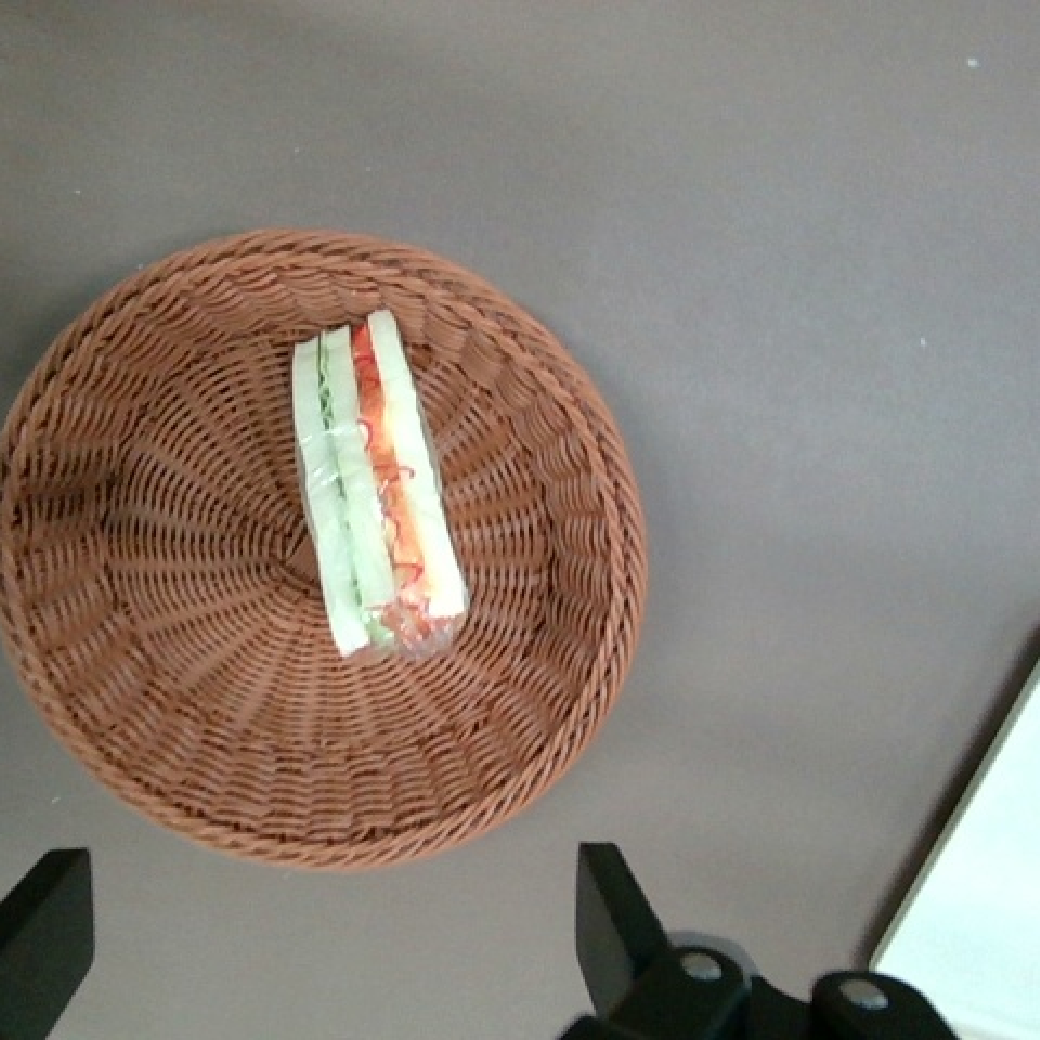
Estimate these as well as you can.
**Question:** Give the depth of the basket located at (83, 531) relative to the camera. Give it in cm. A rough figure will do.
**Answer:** Somewhere near 40 centimetres.

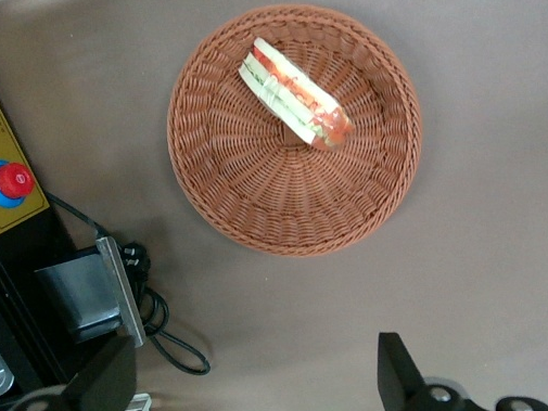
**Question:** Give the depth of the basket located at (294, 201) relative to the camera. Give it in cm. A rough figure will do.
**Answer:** Somewhere near 55 centimetres.

